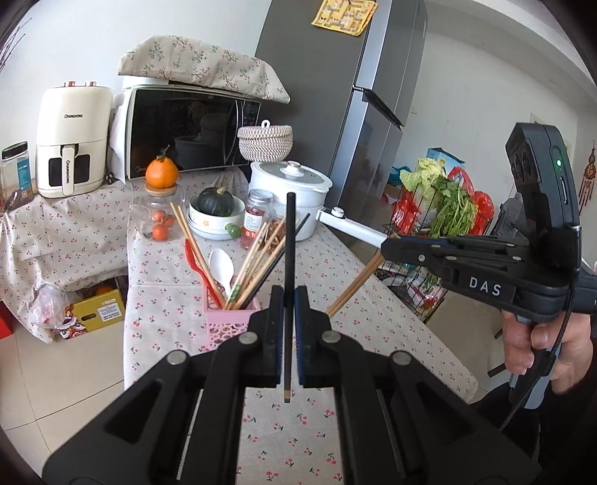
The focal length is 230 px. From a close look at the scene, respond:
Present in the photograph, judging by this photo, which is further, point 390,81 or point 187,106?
point 390,81

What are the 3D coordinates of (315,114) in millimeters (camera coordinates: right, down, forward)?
(102, -460, 788)

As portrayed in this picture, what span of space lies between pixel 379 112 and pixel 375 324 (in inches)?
31.23

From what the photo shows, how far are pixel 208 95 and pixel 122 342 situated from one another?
30.77 inches

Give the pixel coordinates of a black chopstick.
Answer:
(289, 239)

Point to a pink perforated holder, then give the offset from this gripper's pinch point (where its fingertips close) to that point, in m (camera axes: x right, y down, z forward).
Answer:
[228, 324], offset (-0.082, 0.088, 0.161)

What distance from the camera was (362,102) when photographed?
67.3 centimetres

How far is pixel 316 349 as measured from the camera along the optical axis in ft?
0.24

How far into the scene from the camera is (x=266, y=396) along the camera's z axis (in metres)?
0.27

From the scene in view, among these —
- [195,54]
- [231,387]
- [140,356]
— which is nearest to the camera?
[231,387]

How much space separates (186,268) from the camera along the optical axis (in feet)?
1.48

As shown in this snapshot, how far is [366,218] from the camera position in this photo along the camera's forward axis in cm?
140.1

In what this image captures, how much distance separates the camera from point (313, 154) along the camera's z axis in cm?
84.5

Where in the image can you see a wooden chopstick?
(355, 285)

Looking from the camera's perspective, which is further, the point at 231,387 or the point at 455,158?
the point at 455,158

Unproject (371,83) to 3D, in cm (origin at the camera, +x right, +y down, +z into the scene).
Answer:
(28.8, -52.1, 62.8)

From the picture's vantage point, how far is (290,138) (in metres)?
0.65

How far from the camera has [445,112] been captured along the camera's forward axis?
2.05 metres

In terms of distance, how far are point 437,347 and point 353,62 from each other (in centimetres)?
90.8

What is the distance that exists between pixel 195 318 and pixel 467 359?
1432 millimetres
